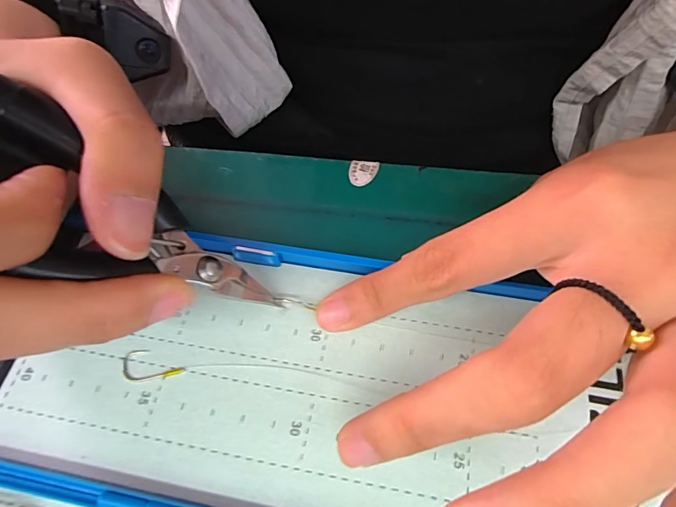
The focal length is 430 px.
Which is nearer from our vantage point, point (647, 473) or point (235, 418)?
point (647, 473)

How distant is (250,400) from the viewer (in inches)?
5.47

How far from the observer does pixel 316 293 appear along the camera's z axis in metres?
0.155

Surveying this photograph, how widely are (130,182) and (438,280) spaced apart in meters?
0.089

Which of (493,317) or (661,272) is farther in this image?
(493,317)

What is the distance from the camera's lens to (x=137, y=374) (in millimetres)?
143

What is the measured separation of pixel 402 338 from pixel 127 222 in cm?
9.2

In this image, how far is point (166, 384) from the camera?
142 millimetres

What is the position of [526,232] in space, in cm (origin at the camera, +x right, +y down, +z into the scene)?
(5.2, -0.6, 11.8)

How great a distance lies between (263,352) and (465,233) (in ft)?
0.253

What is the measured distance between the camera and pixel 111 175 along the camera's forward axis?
3.97 inches

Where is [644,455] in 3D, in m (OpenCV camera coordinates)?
(0.055, 0.036, 0.076)

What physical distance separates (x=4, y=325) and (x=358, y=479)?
0.100 m

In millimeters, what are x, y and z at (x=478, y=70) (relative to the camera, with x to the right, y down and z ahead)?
(80, -105, 245)

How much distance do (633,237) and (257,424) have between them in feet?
0.388

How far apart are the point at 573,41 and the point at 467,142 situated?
0.090 m

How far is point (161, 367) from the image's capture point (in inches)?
5.68

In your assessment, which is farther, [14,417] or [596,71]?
[596,71]

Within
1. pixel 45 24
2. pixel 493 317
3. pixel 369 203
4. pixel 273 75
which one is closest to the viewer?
pixel 493 317

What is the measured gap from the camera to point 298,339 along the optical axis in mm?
148

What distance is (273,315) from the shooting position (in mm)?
152

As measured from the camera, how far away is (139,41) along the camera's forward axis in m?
0.203

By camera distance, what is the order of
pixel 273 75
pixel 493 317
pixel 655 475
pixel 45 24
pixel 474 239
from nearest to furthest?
pixel 655 475 < pixel 474 239 < pixel 493 317 < pixel 45 24 < pixel 273 75
